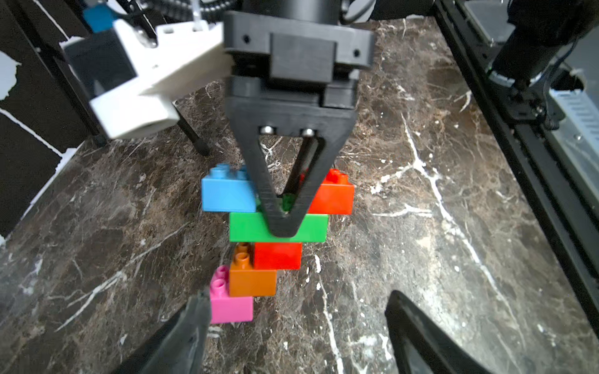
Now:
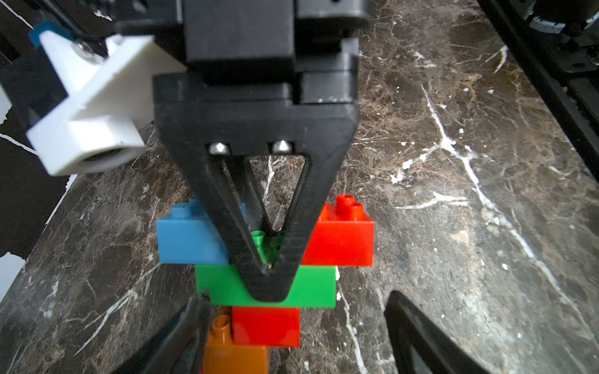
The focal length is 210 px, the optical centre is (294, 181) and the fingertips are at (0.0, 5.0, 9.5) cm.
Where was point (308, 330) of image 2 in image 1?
[289, 315]
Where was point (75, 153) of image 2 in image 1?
[139, 121]
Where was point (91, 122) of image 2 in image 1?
[150, 98]
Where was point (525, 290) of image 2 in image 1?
[471, 288]
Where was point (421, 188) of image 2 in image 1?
[395, 199]
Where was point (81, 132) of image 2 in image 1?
[144, 105]
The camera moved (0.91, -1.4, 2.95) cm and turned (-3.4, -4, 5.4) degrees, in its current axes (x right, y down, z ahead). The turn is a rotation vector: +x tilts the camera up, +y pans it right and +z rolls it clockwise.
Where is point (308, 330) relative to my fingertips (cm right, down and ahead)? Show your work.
Match in image 1: (289, 315)
Lens distortion: small
With the camera's turn undone = (289, 315) rotated by (3.4, 4, -5.4) degrees = (315, 298)
Disparity in y = 298 - 330 = -32 px
Pixels from centre = 298 - 181 = 117 px
Depth = (focal length × move down - pixels from centre × move ahead) / disparity = (210 × (-1.4) - 117 × 2.95) / (-32) = (-294 - 345.15) / (-32) = -639.15 / (-32) = 20.0 cm
Right of the camera ≈ 1.4 cm
Down from the camera ≈ 13.3 cm
Offset = (right, down, depth) - fingertips = (1.4, 13.3, 20.0) - (0.0, 5.0, 9.5) = (1.4, 8.3, 10.5) cm
Is that point where the fingertips would close? no
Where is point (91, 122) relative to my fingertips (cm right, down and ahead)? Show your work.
Match in image 1: (150, 98)
Lens distortion: small
With the camera's turn undone = (150, 98) rotated by (3.4, 4, -5.4) degrees = (160, 101)
Disparity in x = 160 - 91 = 69 px
Pixels from centre = 160 - 294 = -134 px
Depth = (focal length × move right - pixels from centre × move ahead) / disparity = (210 × 0.91 - (-134) × 2.95) / 69 = (191.1 - (-395.3)) / 69 = 586.4 / 69 = 8.5 cm
Right of the camera ≈ -8.2 cm
Down from the camera ≈ -2.2 cm
Offset = (right, down, depth) - fingertips = (-8.2, -2.2, 8.5) - (0.0, 5.0, 9.5) = (-8.2, -7.2, -1.0) cm
Is that point where the fingertips would close? no
